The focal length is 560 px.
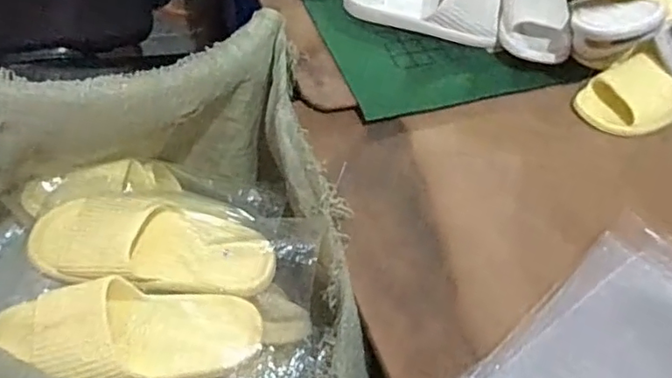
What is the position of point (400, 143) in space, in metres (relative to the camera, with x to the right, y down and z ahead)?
(0.083, -0.058, 0.721)

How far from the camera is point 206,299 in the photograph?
582 mm

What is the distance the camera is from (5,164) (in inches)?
24.41

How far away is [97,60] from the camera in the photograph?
1178 mm

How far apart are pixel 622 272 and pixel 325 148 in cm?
36.9

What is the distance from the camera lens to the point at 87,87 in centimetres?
59.2

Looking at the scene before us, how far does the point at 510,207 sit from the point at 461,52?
0.270 m

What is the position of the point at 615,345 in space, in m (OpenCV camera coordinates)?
(0.279, 0.156, 0.557)

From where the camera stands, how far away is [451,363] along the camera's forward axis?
21.77 inches

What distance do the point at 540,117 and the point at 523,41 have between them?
11.9 cm

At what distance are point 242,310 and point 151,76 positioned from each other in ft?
0.899

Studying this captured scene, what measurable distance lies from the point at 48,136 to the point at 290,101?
0.287 metres

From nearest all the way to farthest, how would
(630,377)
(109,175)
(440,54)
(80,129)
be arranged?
(630,377) → (80,129) → (109,175) → (440,54)

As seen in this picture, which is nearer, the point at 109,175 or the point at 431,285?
the point at 431,285

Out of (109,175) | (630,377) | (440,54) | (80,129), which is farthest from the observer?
(440,54)

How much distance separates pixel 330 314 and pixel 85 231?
27.0cm

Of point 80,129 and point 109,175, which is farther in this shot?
point 109,175

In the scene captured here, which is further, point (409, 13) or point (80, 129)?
point (409, 13)

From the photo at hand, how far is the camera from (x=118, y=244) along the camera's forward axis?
57.0cm

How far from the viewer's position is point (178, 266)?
0.611 m

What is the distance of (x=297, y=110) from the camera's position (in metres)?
0.732

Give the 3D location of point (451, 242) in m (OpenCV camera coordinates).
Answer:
(0.132, 0.061, 0.637)

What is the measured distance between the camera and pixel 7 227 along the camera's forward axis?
700 millimetres
